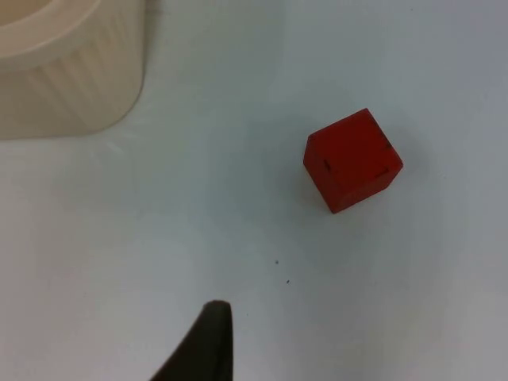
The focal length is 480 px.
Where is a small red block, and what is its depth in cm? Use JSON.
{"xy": [352, 159], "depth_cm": 33.7}
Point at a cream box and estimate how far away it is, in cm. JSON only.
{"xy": [67, 67], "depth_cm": 29.9}
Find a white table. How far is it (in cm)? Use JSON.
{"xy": [237, 238], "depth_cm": 37.4}
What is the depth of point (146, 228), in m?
0.377
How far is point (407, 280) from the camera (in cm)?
36.4
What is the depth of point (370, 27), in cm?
43.5
